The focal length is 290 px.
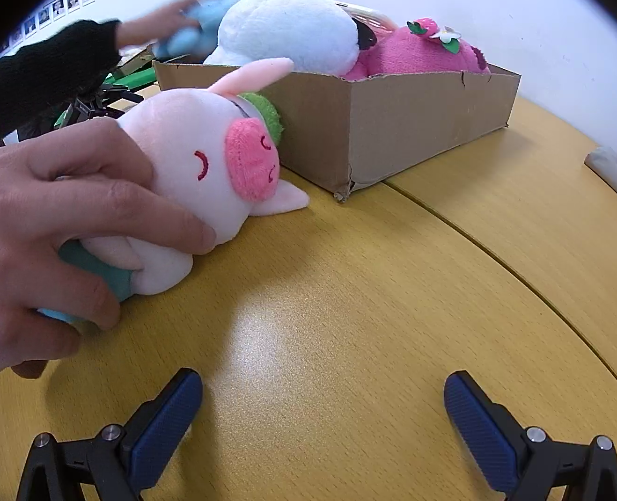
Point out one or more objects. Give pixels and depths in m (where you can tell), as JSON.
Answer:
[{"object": "pink plush", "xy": [418, 57]}, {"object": "pig plush", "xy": [198, 174], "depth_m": 0.111}, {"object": "blue plush", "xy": [189, 33]}, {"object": "white plush", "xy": [287, 33]}]

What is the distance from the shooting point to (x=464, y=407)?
0.074 meters

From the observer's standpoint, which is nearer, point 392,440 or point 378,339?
point 392,440

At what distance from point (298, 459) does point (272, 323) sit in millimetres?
55

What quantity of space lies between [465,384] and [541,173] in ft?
0.879

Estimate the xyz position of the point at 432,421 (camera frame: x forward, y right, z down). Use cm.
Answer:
(8.4, 4.5, 6.1)

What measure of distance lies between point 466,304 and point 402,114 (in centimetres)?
11.6

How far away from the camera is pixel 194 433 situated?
0.275 feet

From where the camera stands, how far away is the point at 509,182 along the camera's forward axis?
19.7cm

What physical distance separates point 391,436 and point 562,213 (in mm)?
232

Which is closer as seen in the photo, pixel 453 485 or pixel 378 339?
pixel 453 485

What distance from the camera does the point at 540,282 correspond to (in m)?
0.125

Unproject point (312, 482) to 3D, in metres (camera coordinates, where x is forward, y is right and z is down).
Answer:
(0.072, 0.000, 0.075)

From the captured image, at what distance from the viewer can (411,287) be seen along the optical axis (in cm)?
12.6

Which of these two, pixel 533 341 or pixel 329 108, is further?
pixel 329 108

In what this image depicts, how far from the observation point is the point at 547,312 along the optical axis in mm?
112

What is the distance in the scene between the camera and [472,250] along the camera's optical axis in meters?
0.142

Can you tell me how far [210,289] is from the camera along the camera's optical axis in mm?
129
